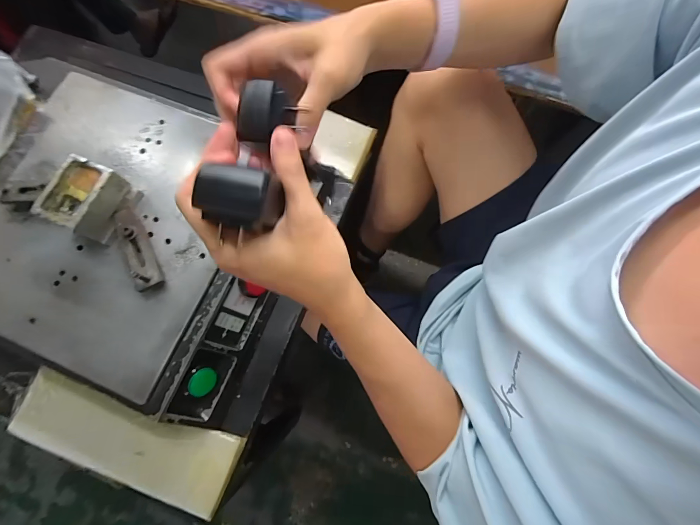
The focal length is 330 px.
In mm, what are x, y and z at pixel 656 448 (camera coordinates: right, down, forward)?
(132, 80, 143)

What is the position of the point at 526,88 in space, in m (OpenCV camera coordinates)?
(0.248, -0.244, 0.468)

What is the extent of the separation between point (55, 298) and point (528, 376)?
0.506 metres

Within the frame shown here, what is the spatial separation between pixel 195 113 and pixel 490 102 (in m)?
0.399

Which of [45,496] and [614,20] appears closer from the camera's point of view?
[614,20]

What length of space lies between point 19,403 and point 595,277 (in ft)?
2.112

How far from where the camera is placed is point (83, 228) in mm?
378

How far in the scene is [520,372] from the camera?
25.2 cm

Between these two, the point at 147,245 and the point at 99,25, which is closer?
the point at 147,245

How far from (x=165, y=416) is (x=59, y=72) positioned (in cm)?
52.4

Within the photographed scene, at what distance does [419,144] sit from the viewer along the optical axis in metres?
0.488

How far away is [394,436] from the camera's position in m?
0.304

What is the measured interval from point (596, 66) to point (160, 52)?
1.556 meters

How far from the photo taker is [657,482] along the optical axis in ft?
0.458

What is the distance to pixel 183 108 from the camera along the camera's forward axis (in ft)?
1.563

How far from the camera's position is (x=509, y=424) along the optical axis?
23.8 centimetres

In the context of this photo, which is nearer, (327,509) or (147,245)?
(147,245)

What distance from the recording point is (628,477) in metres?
0.150

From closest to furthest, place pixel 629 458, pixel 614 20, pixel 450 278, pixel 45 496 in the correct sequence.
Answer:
pixel 629 458
pixel 614 20
pixel 450 278
pixel 45 496

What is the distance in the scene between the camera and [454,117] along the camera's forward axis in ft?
1.430

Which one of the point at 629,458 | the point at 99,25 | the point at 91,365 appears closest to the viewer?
the point at 629,458

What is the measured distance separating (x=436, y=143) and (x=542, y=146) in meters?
0.505

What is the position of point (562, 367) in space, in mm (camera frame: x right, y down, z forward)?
(130, 64, 204)
